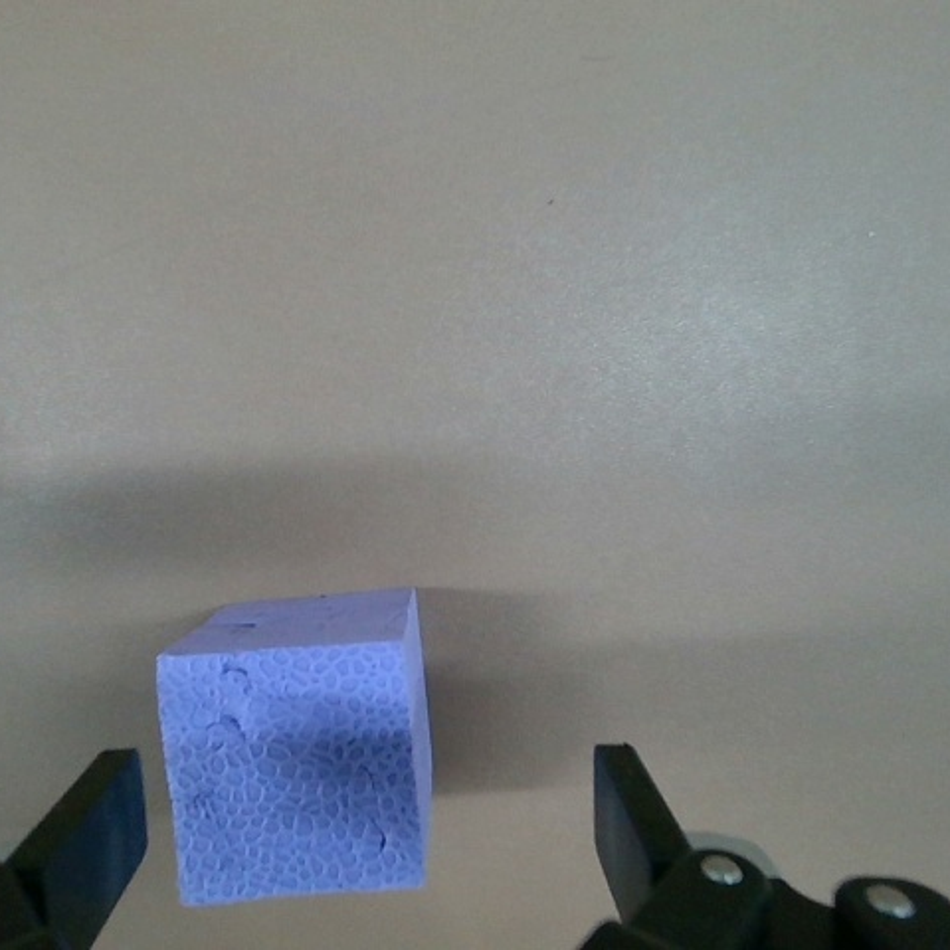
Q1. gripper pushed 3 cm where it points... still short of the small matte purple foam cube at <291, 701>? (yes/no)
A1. No

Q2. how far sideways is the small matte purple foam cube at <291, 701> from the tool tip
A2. Just about 19 mm left.

